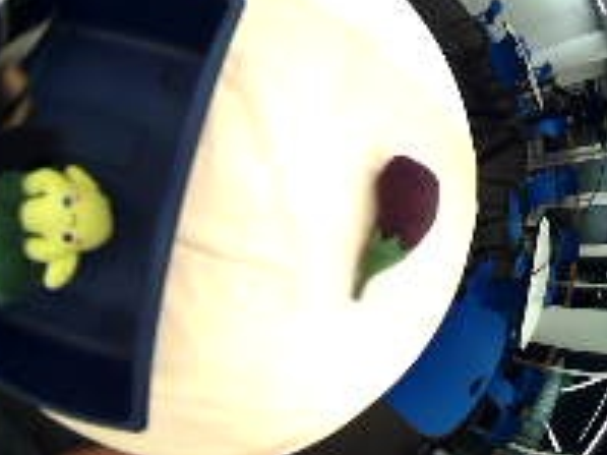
<question>Can you tell if pixel (434, 279) is more than 300 mm away from the camera? Answer yes or no.</question>
<answer>Yes.</answer>
<question>How far into the scene is pixel (291, 196), counting from the camera? A rough figure will do. Reply in plain English.</question>
<answer>276 mm from the camera.</answer>
<question>I'm trying to tell which is farther from the camera, pixel (382, 206) or pixel (221, 166). Reply in plain English.</question>
<answer>That would be pixel (382, 206).</answer>
<question>What is the depth value of pixel (224, 169)? A rough figure will do. Reply in plain English.</question>
<answer>Around 237 mm.</answer>
